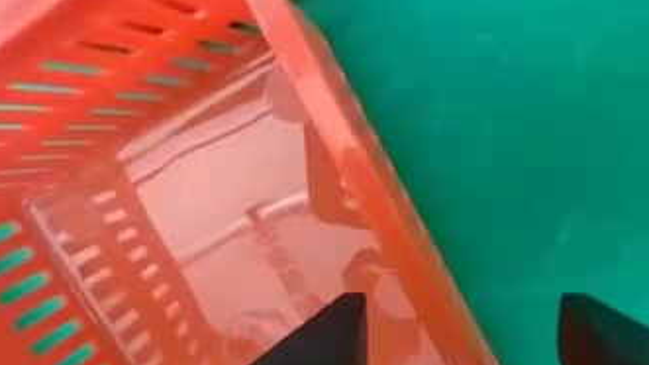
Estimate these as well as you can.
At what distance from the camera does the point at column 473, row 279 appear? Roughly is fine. 15 cm, roughly.
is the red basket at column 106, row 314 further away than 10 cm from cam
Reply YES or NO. YES
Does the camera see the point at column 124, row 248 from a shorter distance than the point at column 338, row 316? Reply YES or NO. NO
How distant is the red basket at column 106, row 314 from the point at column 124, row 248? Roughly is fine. I'd say 2 cm.
